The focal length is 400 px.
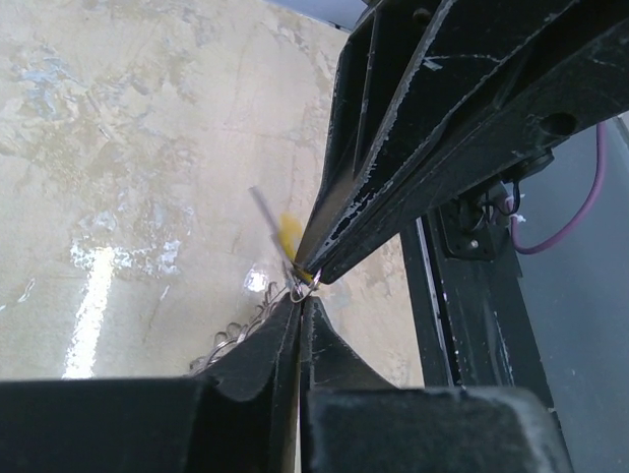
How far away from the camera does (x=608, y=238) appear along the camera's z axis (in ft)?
1.890

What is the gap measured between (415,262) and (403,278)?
0.028m

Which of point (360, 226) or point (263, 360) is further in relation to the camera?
point (360, 226)

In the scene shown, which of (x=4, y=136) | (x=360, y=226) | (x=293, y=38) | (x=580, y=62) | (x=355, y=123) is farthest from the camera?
(x=293, y=38)

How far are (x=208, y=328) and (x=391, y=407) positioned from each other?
0.286 meters

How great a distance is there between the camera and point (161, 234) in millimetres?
316

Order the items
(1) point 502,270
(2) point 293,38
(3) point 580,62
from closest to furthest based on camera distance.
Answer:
(3) point 580,62 → (1) point 502,270 → (2) point 293,38

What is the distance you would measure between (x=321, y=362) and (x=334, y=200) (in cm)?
5.1

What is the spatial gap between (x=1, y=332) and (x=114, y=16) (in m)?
0.315

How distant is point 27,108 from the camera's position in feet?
1.044

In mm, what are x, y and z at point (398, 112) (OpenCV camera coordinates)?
(19, -28, 90)

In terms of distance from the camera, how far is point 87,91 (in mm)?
347

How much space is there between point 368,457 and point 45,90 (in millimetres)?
402

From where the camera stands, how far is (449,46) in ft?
0.257

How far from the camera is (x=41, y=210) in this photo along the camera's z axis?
28.8 centimetres

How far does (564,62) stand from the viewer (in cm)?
7.5

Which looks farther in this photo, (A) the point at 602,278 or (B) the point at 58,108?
(A) the point at 602,278

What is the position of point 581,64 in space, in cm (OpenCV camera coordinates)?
(5.1, -3.3, 7.4)

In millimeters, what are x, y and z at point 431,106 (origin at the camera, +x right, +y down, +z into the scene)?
(26, -29, 88)

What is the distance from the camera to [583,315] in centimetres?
47.1

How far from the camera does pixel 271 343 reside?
0.313ft

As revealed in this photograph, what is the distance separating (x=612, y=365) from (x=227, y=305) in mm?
453

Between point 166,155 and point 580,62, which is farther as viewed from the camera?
point 166,155
